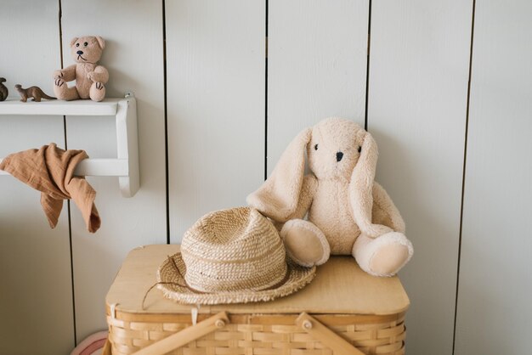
<question>I'm wondering how far the basket lid near (312, 298) is from the straw hat near (230, 262). (Unit: feet) Number only.</question>
<answer>0.4</answer>
<question>Give me the depth of the brown teddy bear near (83, 71). (Unit: feet) Number only.</question>
<answer>4.8</answer>
<question>camera to the straw hat near (230, 262) distance pls
(Unit: feet) Number only.</question>
<answer>4.2</answer>
